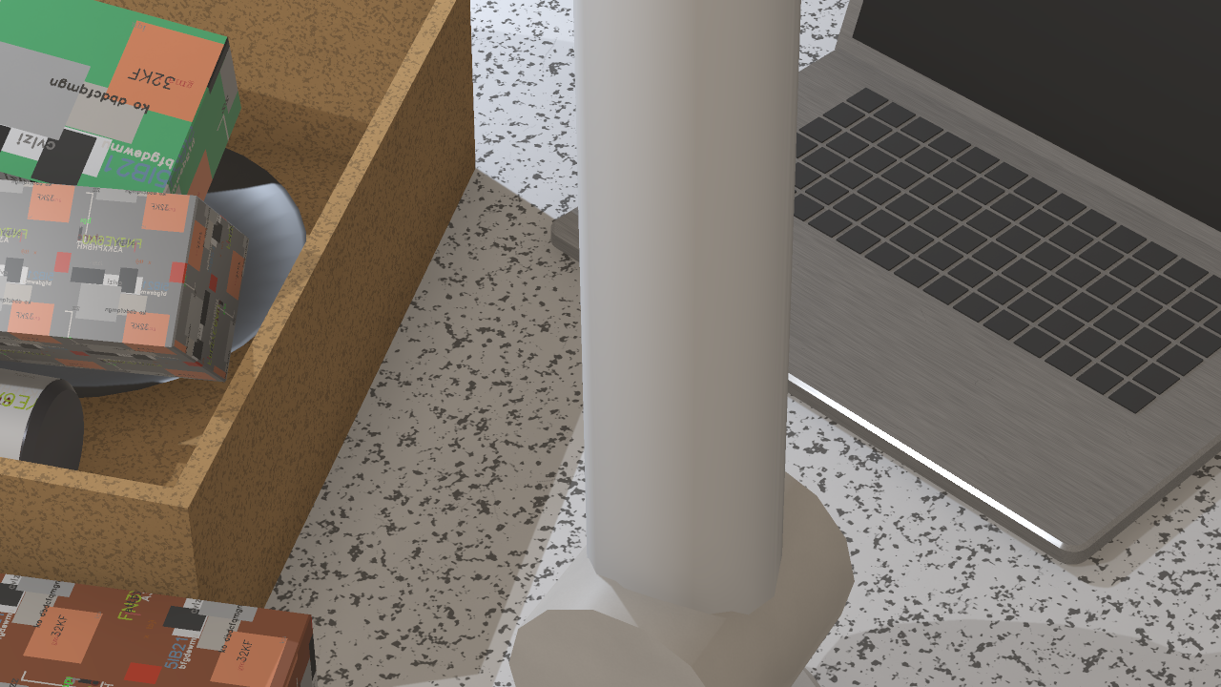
Question: What's the range from the camera to the point at <607, 539>? Report lengths in meters. Answer in JSON.
Answer: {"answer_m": 1.09}

Question: What's the range from the camera to the laptop at <1014, 252>? Report lengths in meters. Answer in JSON.
Answer: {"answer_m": 1.47}

Question: What's the range from the camera to the point at <487, 540>? Report lengths in meters. Answer in JSON.
Answer: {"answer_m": 1.32}

Question: What's the range from the camera to the point at <994, 563>? Report lengths in meters. Answer in JSON.
Answer: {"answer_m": 1.31}

Question: What's the range from the camera to the point at <362, 68>? Report lengths in meters. Answer in JSON.
Answer: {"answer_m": 1.50}

